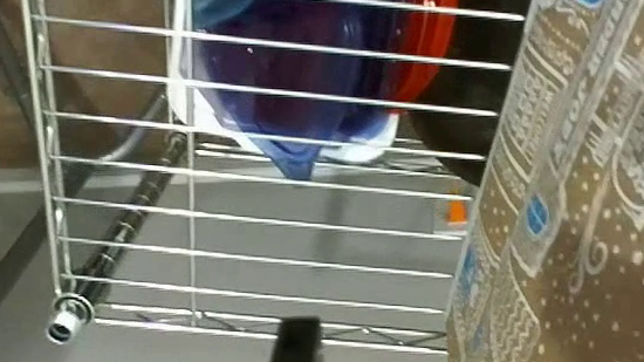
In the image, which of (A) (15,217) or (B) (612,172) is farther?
(A) (15,217)

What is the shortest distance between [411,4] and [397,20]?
16 mm

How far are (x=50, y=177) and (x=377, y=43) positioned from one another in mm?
262

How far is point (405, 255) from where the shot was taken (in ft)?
4.23

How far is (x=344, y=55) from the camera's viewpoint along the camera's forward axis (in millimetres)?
689

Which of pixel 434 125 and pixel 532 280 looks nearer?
pixel 532 280

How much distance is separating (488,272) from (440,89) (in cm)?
26.8

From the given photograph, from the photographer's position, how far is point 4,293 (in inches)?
41.85

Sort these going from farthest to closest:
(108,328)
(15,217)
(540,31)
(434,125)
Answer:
(15,217) → (108,328) → (434,125) → (540,31)

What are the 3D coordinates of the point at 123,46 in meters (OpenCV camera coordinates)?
(-0.349, -0.236, 1.605)

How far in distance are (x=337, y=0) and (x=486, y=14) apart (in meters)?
0.12

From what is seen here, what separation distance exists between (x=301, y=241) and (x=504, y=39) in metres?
0.69

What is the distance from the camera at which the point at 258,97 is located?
720mm

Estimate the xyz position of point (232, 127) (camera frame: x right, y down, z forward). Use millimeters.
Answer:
(-74, -44, 740)

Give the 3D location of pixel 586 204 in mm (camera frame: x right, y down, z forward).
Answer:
(117, 10, 371)

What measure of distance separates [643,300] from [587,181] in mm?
76

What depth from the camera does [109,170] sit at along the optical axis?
1414mm

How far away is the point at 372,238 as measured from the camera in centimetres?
134.2

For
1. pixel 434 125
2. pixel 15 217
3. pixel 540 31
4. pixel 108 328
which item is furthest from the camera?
pixel 15 217

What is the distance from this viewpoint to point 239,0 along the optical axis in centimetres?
69.8

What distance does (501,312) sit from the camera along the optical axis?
432 mm

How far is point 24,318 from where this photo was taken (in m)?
1.22
